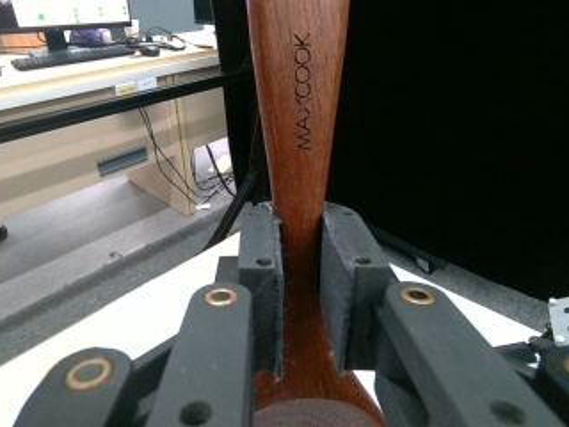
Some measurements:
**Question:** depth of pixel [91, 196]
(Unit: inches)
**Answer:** I'd say 76.9 in.

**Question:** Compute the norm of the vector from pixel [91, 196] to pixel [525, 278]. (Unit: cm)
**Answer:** Close to 191.5 cm.

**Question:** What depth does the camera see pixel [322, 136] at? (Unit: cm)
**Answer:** I'd say 9.1 cm.

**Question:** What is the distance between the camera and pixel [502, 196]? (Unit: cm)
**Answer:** That's 115.9 cm.

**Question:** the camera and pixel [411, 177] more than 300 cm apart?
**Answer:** Nope.

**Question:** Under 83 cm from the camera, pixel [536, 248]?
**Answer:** Nope.

